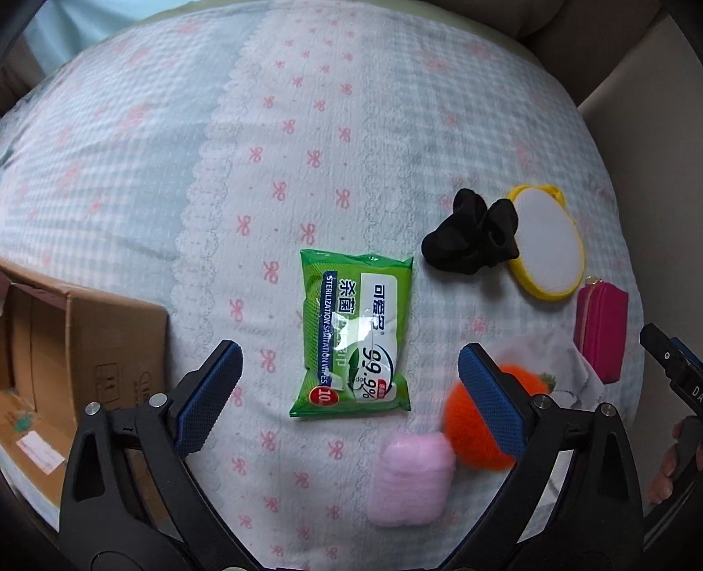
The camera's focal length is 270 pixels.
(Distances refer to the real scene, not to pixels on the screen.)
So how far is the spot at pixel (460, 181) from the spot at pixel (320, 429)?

Estimated: 22.7 centimeters.

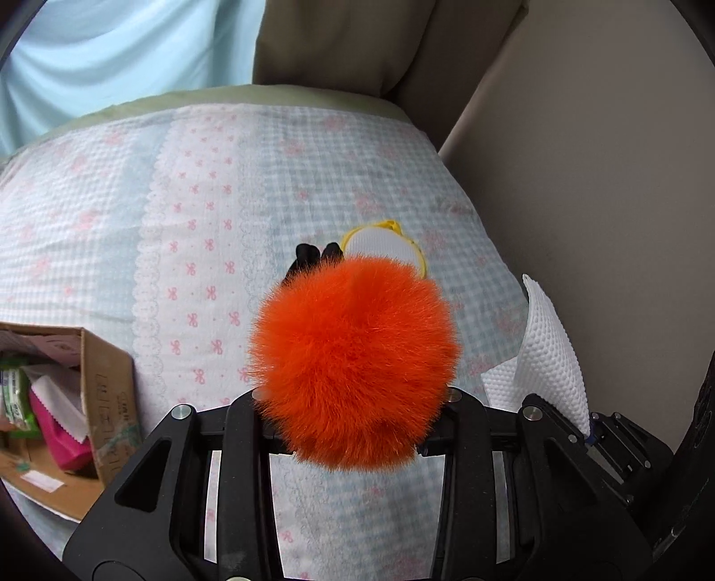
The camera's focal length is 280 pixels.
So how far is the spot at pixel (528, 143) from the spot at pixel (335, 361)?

Estimated: 65.2 centimeters.

